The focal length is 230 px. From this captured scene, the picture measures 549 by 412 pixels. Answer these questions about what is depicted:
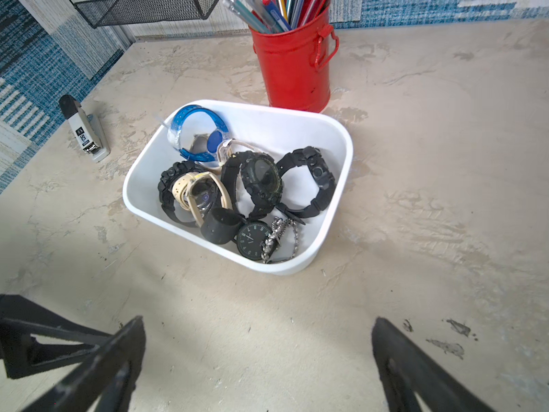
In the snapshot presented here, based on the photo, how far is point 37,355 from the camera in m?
0.175

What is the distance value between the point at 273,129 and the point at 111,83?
1.656ft

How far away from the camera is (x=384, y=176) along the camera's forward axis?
0.914ft

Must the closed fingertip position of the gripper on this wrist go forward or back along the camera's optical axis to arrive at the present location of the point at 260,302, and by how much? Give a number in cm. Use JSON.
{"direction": "forward", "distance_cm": 14.7}

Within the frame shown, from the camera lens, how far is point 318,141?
0.882 feet

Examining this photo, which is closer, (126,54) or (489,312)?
(489,312)

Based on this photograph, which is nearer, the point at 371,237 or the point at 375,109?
the point at 371,237

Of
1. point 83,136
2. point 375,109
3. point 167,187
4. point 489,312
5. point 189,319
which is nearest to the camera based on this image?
point 489,312

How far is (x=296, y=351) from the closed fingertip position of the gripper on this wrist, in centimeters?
14.6

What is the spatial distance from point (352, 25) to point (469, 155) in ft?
1.072

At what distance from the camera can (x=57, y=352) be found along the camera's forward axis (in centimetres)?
18.0

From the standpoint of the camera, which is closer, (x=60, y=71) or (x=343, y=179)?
(x=343, y=179)

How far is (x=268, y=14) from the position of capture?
220 millimetres

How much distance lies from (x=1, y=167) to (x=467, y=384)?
851 millimetres

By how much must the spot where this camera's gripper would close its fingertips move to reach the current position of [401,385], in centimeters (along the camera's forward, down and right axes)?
(-0.9, 1.0, 5.1)

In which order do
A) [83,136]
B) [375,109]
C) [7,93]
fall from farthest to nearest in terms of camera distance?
[7,93]
[83,136]
[375,109]

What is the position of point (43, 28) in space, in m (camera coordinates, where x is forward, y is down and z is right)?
(0.496, -0.385, -0.538)

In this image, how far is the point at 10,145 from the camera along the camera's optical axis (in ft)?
1.600

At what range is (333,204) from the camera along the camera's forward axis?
201mm

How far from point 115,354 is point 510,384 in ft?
0.864

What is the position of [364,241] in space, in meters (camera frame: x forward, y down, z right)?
(0.250, 0.035, 0.093)

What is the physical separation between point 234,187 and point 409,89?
0.893 ft

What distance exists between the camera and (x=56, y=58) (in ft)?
1.734

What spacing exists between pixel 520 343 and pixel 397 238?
0.108 m

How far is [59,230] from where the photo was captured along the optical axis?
351 millimetres

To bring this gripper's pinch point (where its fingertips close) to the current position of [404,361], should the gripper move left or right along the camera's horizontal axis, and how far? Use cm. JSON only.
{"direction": "right", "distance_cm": 4.9}

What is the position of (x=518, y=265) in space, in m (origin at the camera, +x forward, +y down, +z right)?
(0.217, 0.048, 0.211)
